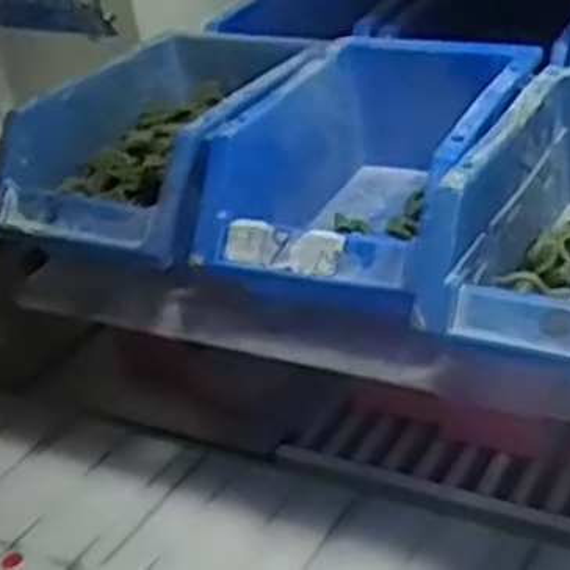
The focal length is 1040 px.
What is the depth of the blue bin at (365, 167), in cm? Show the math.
Endpoints: (190, 262), (541, 50)
True span ~ 21.2 cm
Span in pixels = sqrt((541 - 190)**2 + (262 - 50)**2) = 410 px
Depth = focal length * true span / span in pixels = 1040 * 21.2 / 410 = 53.8 cm
